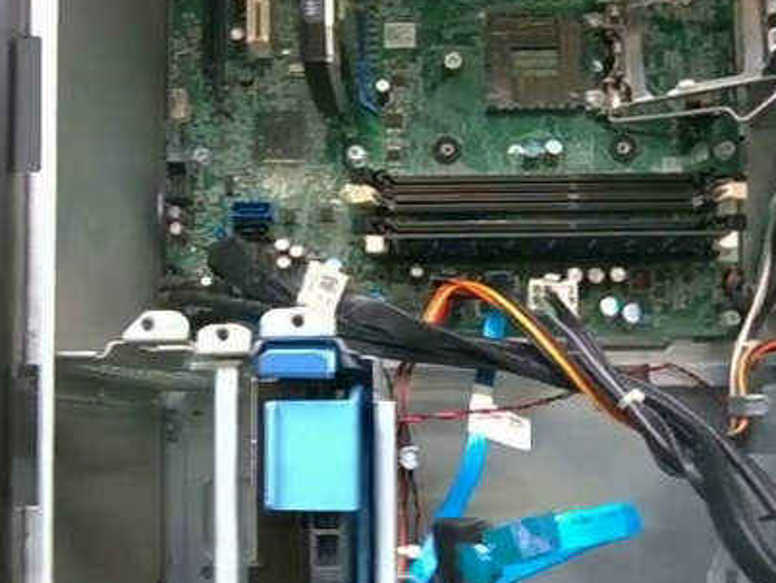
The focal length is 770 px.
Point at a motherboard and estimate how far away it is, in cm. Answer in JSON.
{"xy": [390, 118], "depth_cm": 32.5}
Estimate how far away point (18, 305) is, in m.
0.171
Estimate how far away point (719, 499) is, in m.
0.231
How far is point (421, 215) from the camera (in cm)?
31.9
